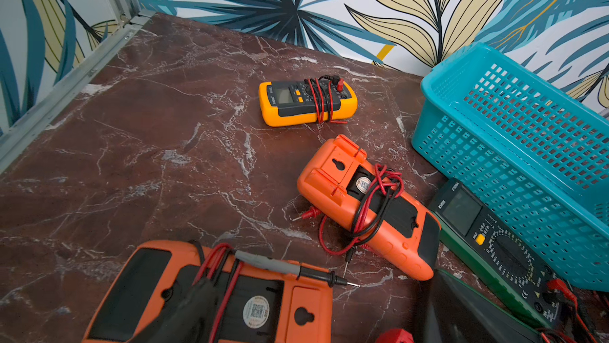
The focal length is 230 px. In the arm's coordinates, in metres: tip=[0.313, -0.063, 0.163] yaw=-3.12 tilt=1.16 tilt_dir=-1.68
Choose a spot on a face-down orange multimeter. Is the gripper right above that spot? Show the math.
Face-down orange multimeter: pixel (307, 314)
Spot straight below the gripper: (286, 316)
Gap right in the image ~ 0.017 m
Gap up in the image ~ 0.002 m
Image right, in the arm's axes = (cos(yaw), sin(yaw)) = (cos(-3.12), sin(-3.12)) = (-1.000, -0.022)
Image up, in the arm's axes = (-sin(yaw), cos(yaw)) = (0.022, -1.000)
Move = gap right * image right + gap up * image up = 0.017 * (-1.000, -0.022) + 0.002 * (0.022, -1.000) = (-0.017, -0.002) m
Goal = tip + move = (0.313, -0.063) + (-0.017, -0.002) = (0.296, -0.065) m
Distance to move = sqrt((-0.017)**2 + (-0.002)**2) = 0.017 m
Lined up (within 0.02 m)? 0.017 < 0.02, so yes
